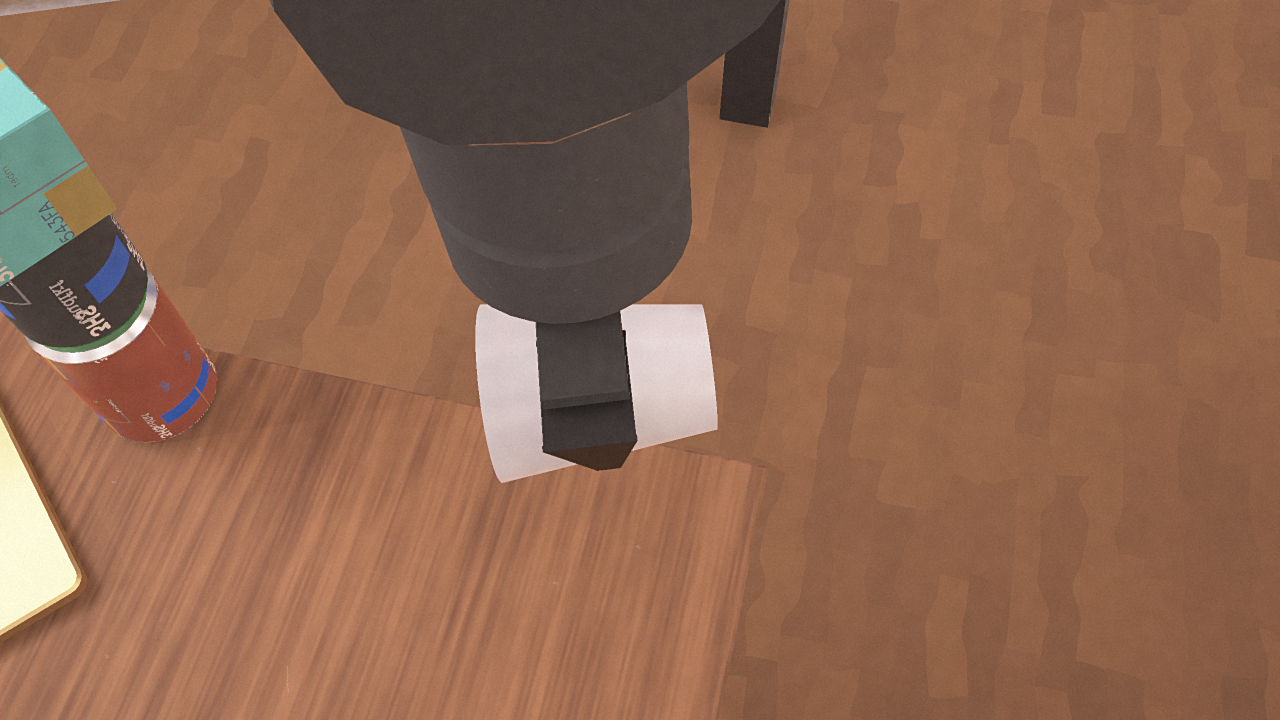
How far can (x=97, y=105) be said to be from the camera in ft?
5.57

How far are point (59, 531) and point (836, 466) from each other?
0.94 meters

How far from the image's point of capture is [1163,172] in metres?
1.62

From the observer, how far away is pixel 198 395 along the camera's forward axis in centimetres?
69.5

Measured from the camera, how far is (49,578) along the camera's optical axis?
25.46 inches

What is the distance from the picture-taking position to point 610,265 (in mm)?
289

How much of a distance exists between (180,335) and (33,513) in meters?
0.14

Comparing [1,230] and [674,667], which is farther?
[674,667]

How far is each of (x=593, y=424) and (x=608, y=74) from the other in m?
0.12

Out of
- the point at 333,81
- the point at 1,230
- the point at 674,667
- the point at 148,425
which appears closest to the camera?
the point at 333,81

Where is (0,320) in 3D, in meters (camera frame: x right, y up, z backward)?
(-0.426, 0.026, -0.748)

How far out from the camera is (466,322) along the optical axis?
4.942 feet

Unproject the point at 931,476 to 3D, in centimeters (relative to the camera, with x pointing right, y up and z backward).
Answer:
(36.2, -14.5, -139.4)

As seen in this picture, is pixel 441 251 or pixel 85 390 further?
pixel 441 251

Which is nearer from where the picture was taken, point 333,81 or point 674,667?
point 333,81

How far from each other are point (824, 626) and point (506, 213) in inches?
44.09

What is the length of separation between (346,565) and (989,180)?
1.23 metres

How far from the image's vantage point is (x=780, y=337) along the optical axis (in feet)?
4.90

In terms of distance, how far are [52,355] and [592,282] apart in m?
0.44

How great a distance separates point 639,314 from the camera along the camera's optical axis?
1.287ft

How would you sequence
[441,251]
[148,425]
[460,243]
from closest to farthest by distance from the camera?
[460,243], [148,425], [441,251]

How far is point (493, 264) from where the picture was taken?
289mm

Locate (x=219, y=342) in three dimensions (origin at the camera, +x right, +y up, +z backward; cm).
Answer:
(-55.9, 2.3, -149.3)
